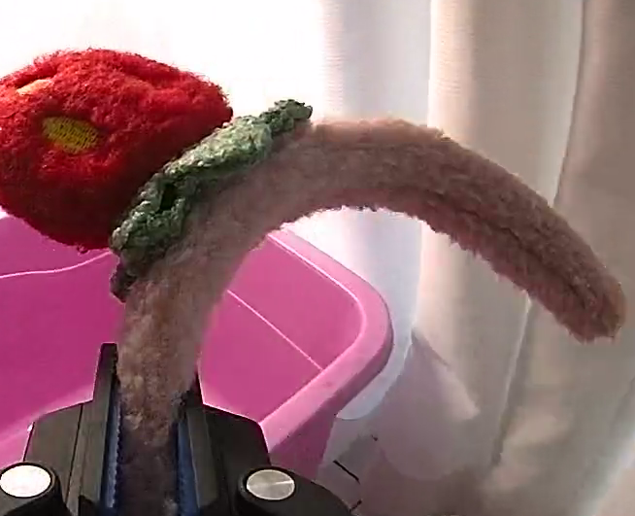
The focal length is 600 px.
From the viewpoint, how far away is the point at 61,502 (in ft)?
0.23

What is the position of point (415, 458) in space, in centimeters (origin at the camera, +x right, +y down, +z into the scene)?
(6.7, 12.4, 36.4)

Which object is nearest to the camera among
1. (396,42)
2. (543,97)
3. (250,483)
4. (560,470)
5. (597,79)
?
(250,483)

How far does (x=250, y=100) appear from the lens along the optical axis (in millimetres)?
329

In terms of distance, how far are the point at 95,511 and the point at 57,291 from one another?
0.39 metres

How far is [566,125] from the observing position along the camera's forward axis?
208 mm

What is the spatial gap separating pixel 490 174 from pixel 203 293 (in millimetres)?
55

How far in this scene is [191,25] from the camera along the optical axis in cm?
39.2

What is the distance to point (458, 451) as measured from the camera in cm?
34.4

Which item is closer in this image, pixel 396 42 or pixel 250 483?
pixel 250 483

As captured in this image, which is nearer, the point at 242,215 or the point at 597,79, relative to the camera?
the point at 242,215

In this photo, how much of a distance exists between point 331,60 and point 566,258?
0.573 feet

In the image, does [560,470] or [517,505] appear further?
[517,505]

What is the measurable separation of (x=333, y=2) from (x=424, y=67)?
4.7cm

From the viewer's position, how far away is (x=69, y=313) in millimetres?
439

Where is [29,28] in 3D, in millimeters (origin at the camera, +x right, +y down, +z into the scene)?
(-185, -154, 344)

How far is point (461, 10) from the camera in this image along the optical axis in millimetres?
202

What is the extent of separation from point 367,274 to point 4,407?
0.32 m

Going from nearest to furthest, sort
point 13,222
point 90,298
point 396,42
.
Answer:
point 396,42, point 13,222, point 90,298

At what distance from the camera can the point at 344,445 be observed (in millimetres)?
435

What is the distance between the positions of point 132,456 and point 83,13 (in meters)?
0.35

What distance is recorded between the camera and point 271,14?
272 millimetres

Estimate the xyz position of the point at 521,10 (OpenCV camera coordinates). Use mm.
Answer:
(80, -86, 198)
